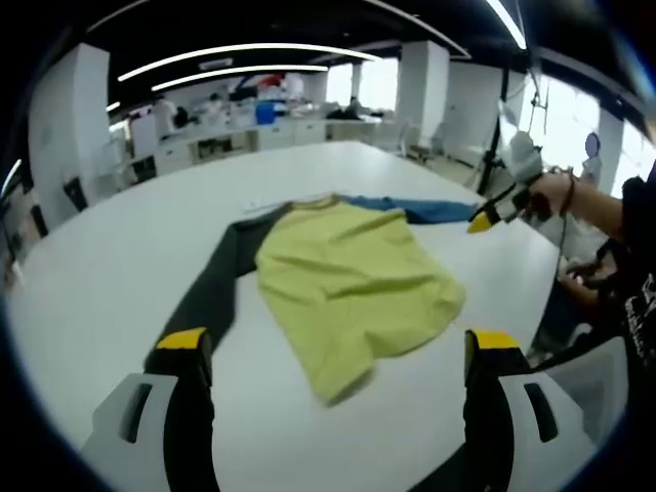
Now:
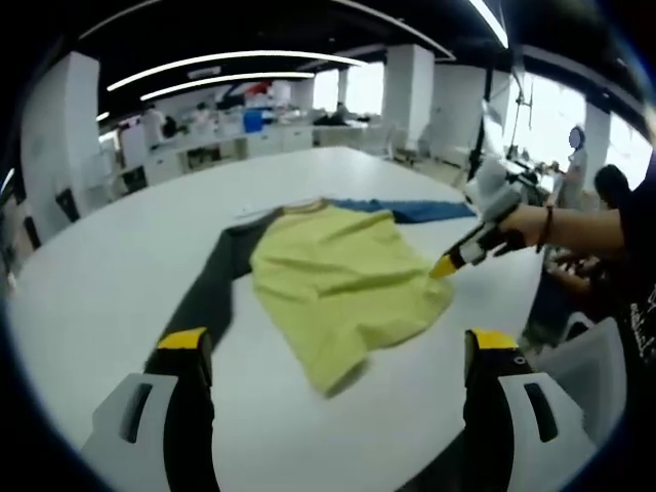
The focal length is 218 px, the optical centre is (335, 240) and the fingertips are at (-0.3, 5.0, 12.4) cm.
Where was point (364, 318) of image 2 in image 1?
[372, 324]
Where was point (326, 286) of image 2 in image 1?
[334, 288]
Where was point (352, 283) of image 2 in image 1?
[361, 286]
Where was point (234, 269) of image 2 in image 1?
[238, 266]
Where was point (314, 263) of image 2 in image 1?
[322, 264]
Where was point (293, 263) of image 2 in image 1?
[301, 263]
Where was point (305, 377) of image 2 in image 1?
[308, 384]
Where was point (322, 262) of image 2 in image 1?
[331, 263]
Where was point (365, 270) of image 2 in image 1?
[375, 272]
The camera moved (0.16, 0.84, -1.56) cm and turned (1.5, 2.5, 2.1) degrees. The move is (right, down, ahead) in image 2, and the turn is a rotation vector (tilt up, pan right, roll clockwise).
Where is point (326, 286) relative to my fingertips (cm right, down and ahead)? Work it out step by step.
Match in image 1: (334, 288)
Lens distortion: small
Without the rotation = (334, 288) rotated by (-1.5, -2.5, -2.1) degrees = (326, 294)
Shift in y = 294 - 286 = 8 px, too small to triangulate
Estimated depth ~ 31.3 cm
Right of the camera = (x - centre x) * depth / focal length = (326 - 335) * 31.3 / 218 = -1.3 cm
Down from the camera = (y - centre y) * depth / focal length = (286 - 240) * 31.3 / 218 = 6.6 cm
Offset = (right, down, depth) - fingertips = (-1.3, 6.6, 31.3) - (-0.3, 5.0, 12.4) = (-1.0, 1.6, 18.9) cm
Between the fingers? no
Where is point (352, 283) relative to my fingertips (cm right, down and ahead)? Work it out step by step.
Match in image 1: (361, 286)
Lens distortion: small
Without the rotation = (361, 286) rotated by (-1.5, -2.5, -2.1) degrees = (353, 291)
Shift in y = 291 - 283 = 8 px, too small to triangulate
Estimated depth ~ 31.6 cm
Right of the camera = (x - centre x) * depth / focal length = (352 - 335) * 31.6 / 218 = 2.5 cm
Down from the camera = (y - centre y) * depth / focal length = (283 - 240) * 31.6 / 218 = 6.2 cm
Offset = (right, down, depth) - fingertips = (2.5, 6.2, 31.6) - (-0.3, 5.0, 12.4) = (2.8, 1.2, 19.2) cm
Between the fingers? no
